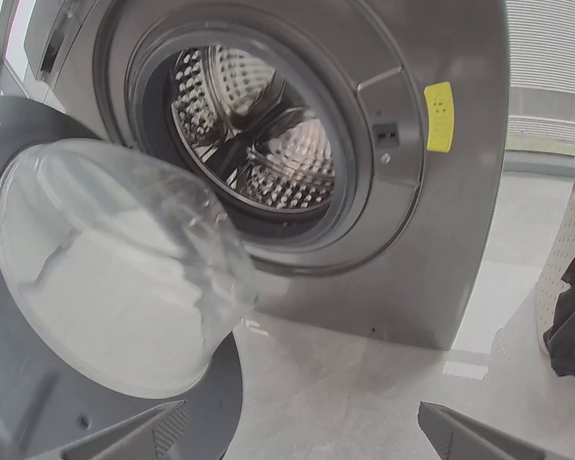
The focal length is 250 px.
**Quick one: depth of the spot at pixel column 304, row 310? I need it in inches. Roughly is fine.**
approx. 21 inches

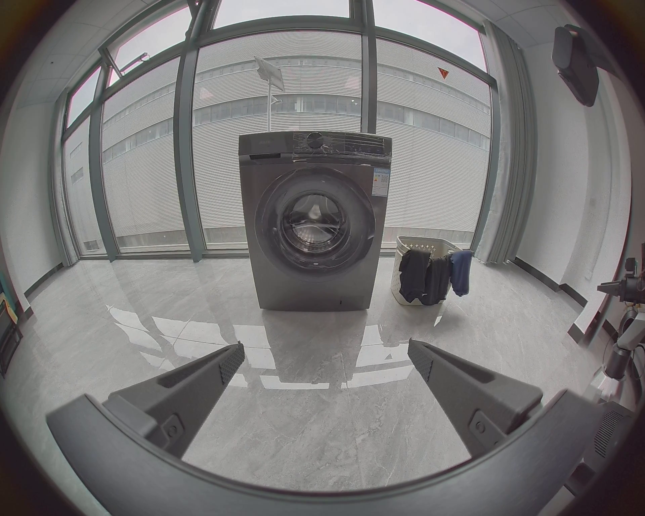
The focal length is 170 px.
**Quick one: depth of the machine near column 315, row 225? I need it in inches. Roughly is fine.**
approx. 28 inches

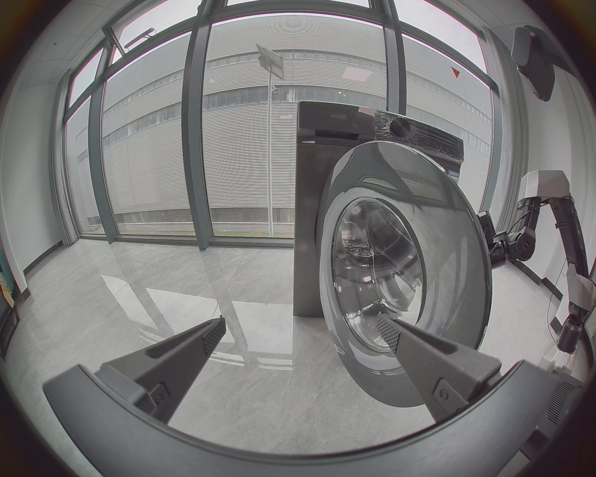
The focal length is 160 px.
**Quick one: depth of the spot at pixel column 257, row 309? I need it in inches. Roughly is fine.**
approx. 30 inches

